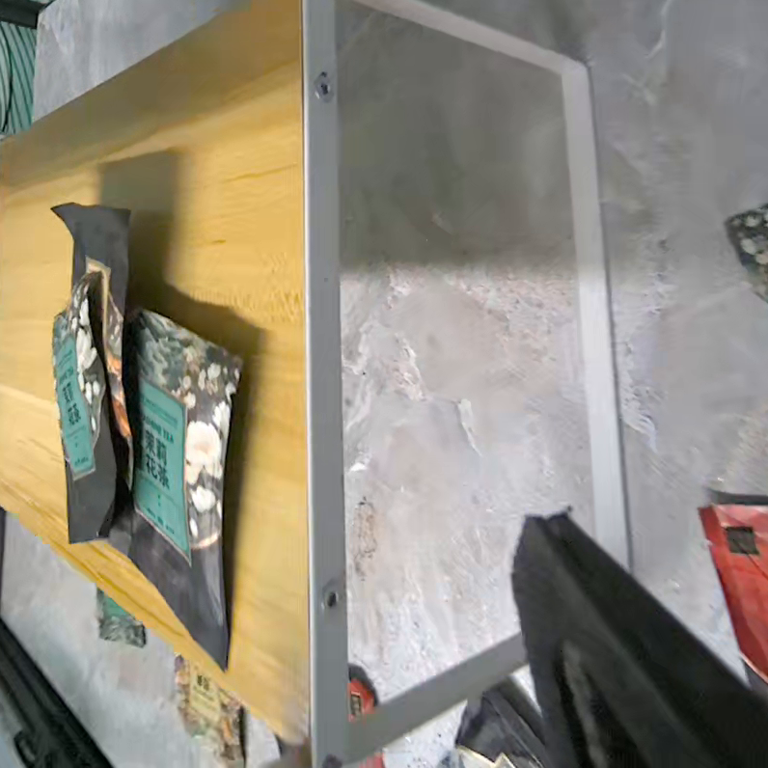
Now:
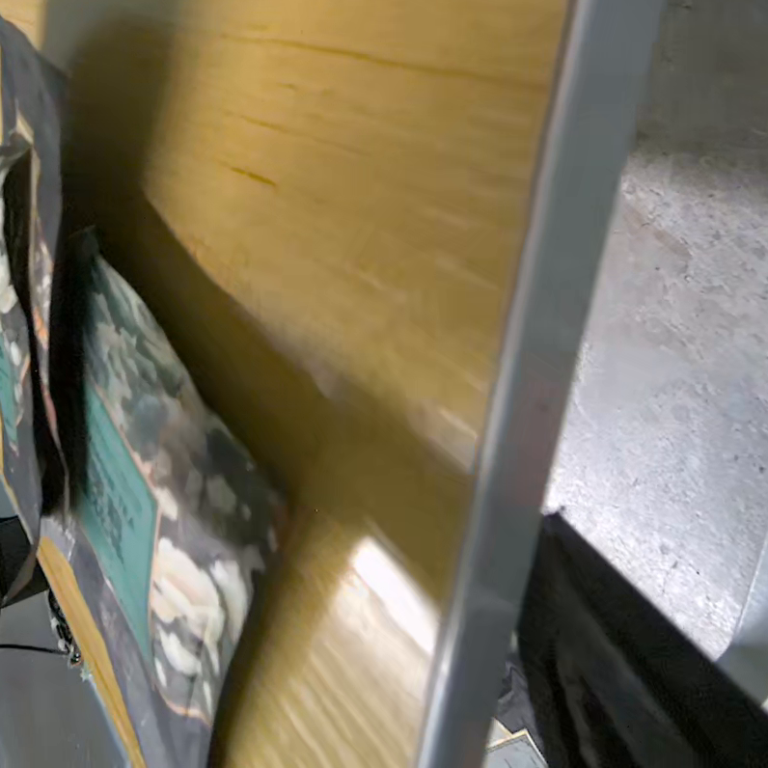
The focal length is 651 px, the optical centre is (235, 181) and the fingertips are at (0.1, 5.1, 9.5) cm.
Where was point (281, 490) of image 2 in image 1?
[240, 356]
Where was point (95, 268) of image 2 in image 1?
[142, 318]
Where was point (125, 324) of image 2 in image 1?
[161, 335]
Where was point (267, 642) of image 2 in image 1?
[244, 457]
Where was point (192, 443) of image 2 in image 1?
[199, 360]
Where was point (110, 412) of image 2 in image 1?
[156, 382]
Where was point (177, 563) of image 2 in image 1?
[197, 433]
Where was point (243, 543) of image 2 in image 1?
[225, 386]
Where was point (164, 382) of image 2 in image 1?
[183, 344]
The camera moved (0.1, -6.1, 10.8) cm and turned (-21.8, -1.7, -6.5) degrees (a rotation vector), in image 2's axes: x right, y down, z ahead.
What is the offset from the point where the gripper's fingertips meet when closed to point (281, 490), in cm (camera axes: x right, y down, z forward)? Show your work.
Match in image 1: (240, 356)
Lens distortion: small
Without the rotation = (240, 356) rotated by (21.8, 1.7, 6.5) degrees = (254, 105)
Shift in y = 105 - 490 = -385 px
Pixels from centre = 105 - 181 = -76 px
Depth = (focal length * move down - pixels from centre * move ahead) / shift = (651 * (-6.1) - (-76) * 10.8) / (-385) = (-3971.1 - (-820.8)) / (-385) = -3150.3 / (-385) = 8.2 cm
Right of the camera ~ 0.6 cm
Down from the camera ~ 3.6 cm
Offset = (right, down, depth) - fingertips = (0.6, 3.6, 8.2) - (0.1, 5.1, 9.5) = (0.5, -1.5, -1.3) cm
Between the fingers? no
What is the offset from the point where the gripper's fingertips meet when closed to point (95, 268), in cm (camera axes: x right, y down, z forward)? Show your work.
Match in image 1: (142, 318)
Lens distortion: small
Without the rotation = (142, 318) rotated by (21.8, 1.7, 6.5) degrees = (161, 57)
Shift in y = 57 - 268 = -211 px
Pixels from centre = 57 - 181 = -124 px
Depth = (focal length * move down - pixels from centre * move ahead) / shift = (651 * (-6.1) - (-124) * 10.8) / (-211) = (-3971.1 - (-1339.2)) / (-211) = -2631.9 / (-211) = 12.5 cm
Right of the camera = (x - centre x) * depth / focal length = (95 - 235) * 12.5 / 651 = -2.7 cm
Down from the camera = (y - centre y) * depth / focal length = (268 - 181) * 12.5 / 651 = 1.7 cm
Offset = (right, down, depth) - fingertips = (-2.7, 1.7, 12.5) - (0.1, 5.1, 9.5) = (-2.8, -3.4, 3.0) cm
Between the fingers? no
